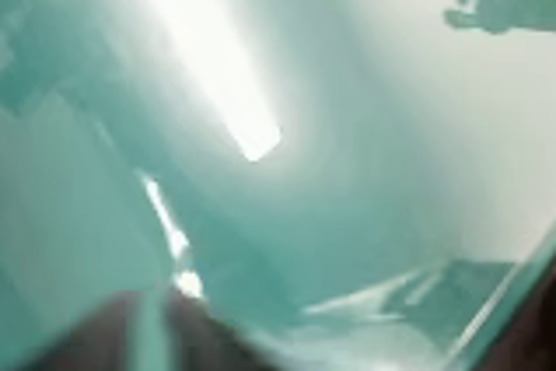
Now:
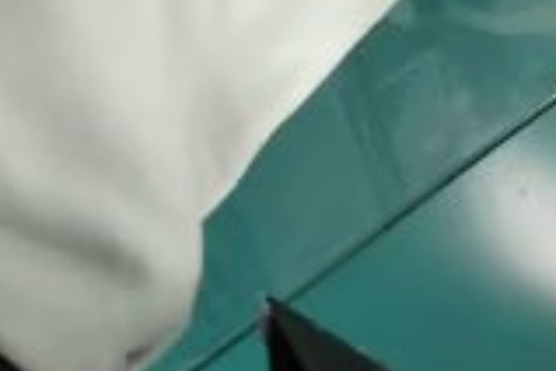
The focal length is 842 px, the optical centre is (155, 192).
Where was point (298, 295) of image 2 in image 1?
out of view
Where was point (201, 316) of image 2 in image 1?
out of view
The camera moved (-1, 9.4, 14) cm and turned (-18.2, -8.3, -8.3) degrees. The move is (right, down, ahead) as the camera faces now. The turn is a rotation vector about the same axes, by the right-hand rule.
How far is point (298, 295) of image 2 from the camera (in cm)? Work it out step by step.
Same point in image 1: out of view, so can't triangulate
Depth ~ 33.9 cm
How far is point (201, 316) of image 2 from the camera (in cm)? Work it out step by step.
Same point in image 1: out of view, so can't triangulate
Depth ~ 32.0 cm
